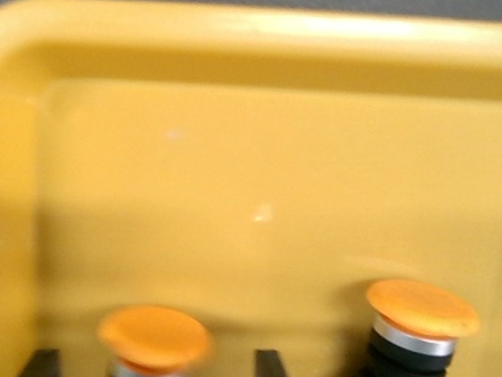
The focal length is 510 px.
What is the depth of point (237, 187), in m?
0.20
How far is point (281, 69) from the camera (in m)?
0.18
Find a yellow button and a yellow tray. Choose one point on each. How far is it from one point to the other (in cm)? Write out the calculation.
Yellow button: at (156, 340), depth: about 18.4 cm
Yellow tray: at (235, 166), depth: about 19.8 cm
Offset in the image plane: about 7.0 cm
Depth offset = 19.8 - 18.4 = 1.4 cm
Distance = sqrt(offset in the image plane^2 + depth offset^2) = sqrt(7.0^2 + 1.4^2) = 7.1 cm
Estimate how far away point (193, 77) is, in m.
0.19
